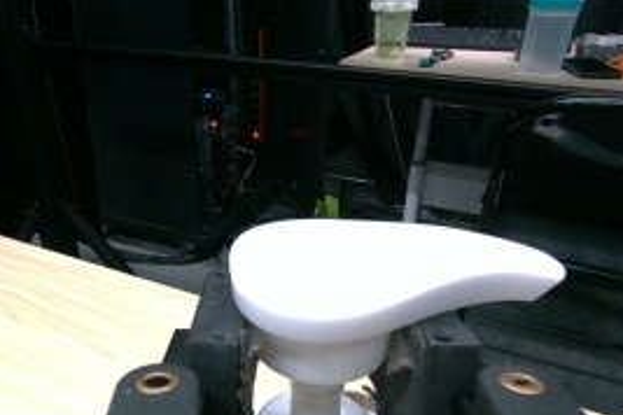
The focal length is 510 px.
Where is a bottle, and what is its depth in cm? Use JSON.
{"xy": [544, 59], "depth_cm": 97.6}
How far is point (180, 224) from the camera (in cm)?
176.7
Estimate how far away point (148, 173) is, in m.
1.70
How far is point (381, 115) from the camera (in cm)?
192.0
